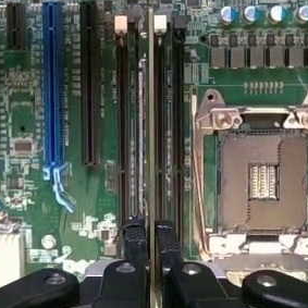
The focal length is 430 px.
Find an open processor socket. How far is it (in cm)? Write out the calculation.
Pixel: (262, 168)
Edge pixels: (263, 107), (263, 256)
Size in the image = 256 - 107 = 149 px
Real size ≈ 8.2 cm
Distance = focal length × real size / size in the image = 430 × 8.2 / 149 = 23.7 cm
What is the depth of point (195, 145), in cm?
23.8
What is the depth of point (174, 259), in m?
0.12
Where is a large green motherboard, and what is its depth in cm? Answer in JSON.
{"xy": [25, 113], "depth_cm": 24.5}
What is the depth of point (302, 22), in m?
0.23
